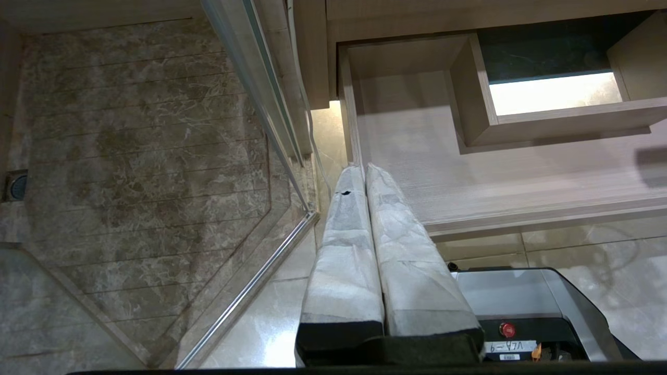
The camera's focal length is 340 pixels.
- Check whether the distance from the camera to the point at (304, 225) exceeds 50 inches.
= No.
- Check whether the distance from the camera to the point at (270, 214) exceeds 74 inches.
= No.
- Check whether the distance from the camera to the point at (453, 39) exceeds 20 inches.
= Yes.
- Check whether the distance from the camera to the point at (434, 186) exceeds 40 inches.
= No.
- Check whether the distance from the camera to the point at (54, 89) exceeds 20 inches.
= Yes.
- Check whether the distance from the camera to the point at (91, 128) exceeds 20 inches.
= Yes.
